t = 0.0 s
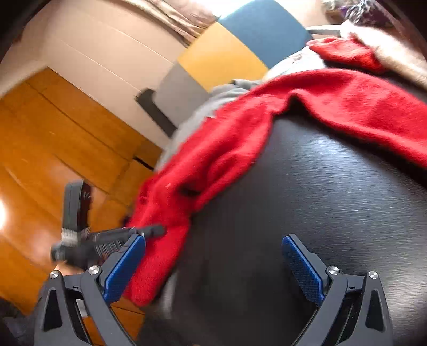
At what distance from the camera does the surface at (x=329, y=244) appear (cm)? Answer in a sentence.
Relative to the camera, the surface at (x=329, y=244) sits at a depth of 9 cm.

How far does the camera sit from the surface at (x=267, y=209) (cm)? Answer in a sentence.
The estimated depth of the surface at (x=267, y=209) from the camera is 16 cm.

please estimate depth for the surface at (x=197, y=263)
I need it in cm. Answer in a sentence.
In camera coordinates, the surface at (x=197, y=263) has a depth of 19 cm.

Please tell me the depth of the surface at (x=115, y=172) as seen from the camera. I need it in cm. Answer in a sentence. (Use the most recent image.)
The surface at (x=115, y=172) is at a depth of 117 cm.

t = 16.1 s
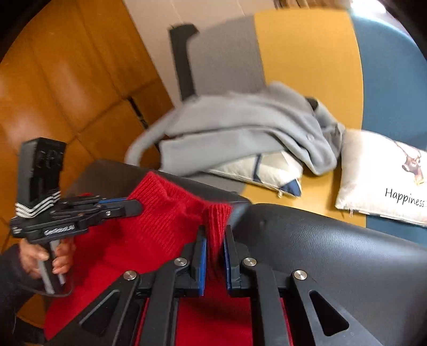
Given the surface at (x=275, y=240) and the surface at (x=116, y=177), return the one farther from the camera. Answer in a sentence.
Comparing how far the surface at (x=275, y=240) and the surface at (x=116, y=177) are from the camera, the farther is the surface at (x=116, y=177).

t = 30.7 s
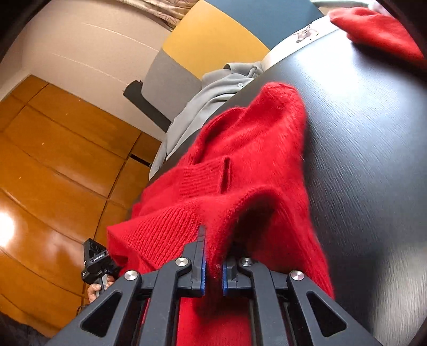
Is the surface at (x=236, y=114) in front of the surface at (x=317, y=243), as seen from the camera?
no

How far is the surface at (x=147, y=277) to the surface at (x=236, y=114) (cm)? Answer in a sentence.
From the surface at (x=147, y=277) to the surface at (x=236, y=114) it is 21 cm.

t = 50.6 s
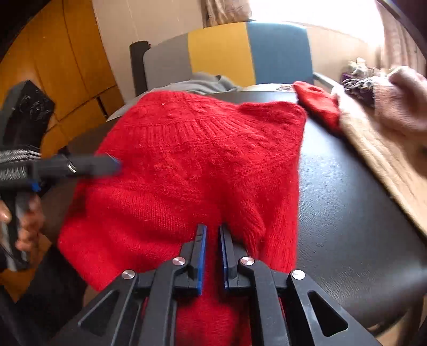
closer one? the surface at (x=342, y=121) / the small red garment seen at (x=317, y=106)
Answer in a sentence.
Of the two, the surface at (x=342, y=121) and the small red garment seen at (x=317, y=106), the one nearest the camera is the surface at (x=342, y=121).

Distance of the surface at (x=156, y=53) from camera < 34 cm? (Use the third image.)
no

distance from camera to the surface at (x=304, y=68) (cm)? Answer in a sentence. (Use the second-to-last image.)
Looking through the camera, the surface at (x=304, y=68) is about 15 cm away.

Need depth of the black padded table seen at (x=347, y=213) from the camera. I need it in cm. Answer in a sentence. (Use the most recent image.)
Seen from the camera, the black padded table seen at (x=347, y=213) lies at a depth of 14 cm.

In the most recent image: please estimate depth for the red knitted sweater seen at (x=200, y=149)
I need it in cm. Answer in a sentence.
The red knitted sweater seen at (x=200, y=149) has a depth from the camera of 14 cm.

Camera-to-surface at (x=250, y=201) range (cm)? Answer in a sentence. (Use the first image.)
The camera sees the surface at (x=250, y=201) at a depth of 19 cm.

